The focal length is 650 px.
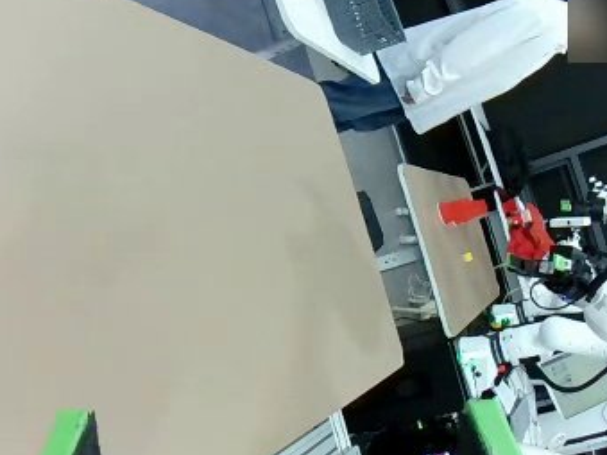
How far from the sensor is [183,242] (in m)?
0.724

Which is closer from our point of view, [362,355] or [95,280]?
[95,280]

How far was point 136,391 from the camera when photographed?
58.3cm

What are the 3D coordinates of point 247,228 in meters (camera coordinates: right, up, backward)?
(-0.074, -0.001, -0.869)

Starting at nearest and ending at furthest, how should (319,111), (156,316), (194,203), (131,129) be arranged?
1. (156,316)
2. (131,129)
3. (194,203)
4. (319,111)

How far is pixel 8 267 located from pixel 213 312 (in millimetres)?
289

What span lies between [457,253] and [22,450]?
2.074 metres

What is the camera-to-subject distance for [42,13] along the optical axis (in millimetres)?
619

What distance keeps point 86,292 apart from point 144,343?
0.270ft

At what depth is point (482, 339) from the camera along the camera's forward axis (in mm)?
2197

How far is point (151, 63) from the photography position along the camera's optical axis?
77.9cm

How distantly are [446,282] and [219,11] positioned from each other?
68.34 inches

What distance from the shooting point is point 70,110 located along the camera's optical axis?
62.1cm

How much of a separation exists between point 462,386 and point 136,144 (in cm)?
164.8

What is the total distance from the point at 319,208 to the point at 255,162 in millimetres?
197

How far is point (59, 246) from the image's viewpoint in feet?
1.821

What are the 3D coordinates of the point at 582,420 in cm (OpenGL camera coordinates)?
(151.7, -103.0, -319.5)

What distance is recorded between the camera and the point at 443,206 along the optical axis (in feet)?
7.710

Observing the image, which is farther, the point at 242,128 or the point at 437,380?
the point at 437,380

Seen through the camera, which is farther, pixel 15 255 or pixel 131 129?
pixel 131 129

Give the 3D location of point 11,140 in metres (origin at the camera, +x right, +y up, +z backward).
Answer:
(-0.260, 0.079, -0.538)

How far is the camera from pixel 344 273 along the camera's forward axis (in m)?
1.116

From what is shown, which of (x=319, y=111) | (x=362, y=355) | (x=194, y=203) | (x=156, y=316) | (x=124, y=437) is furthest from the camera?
(x=319, y=111)
